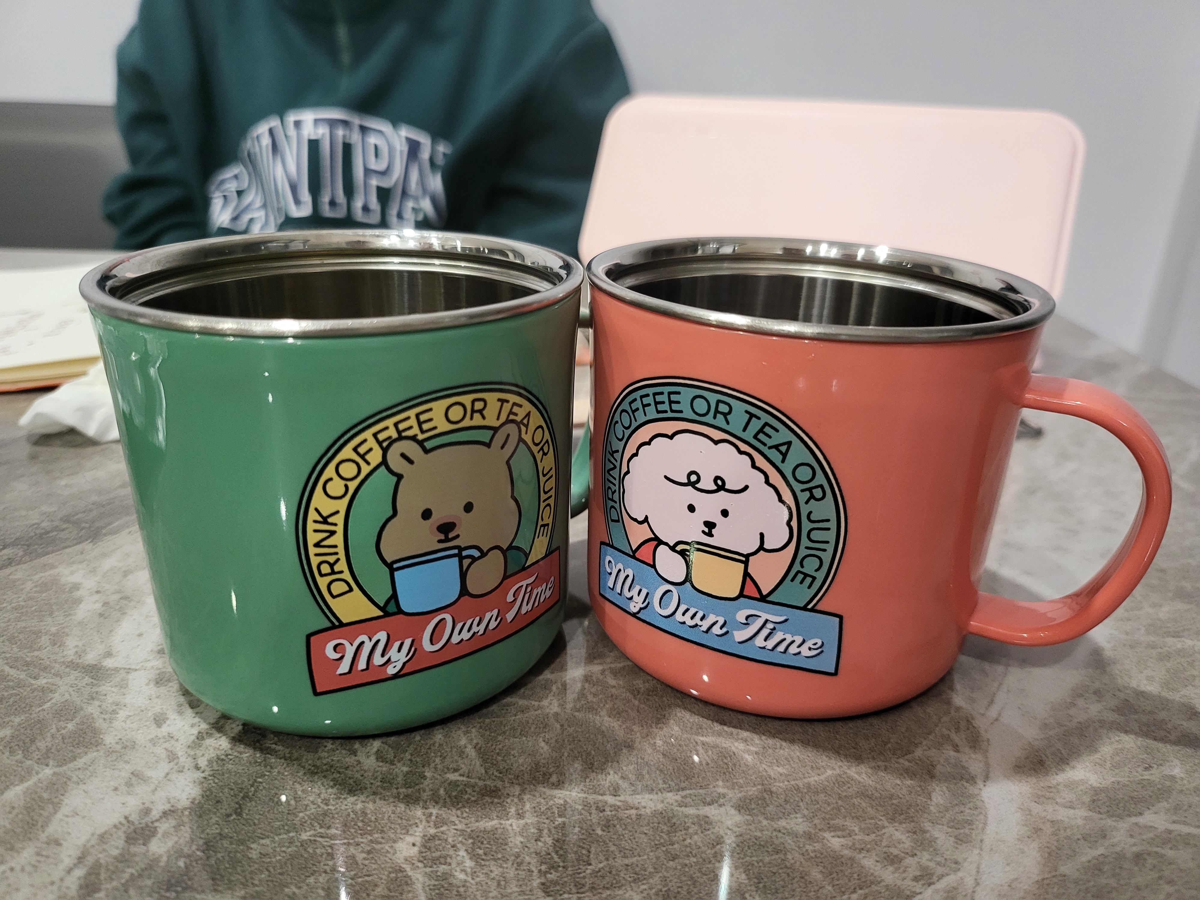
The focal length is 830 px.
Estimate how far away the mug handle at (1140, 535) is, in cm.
15.7
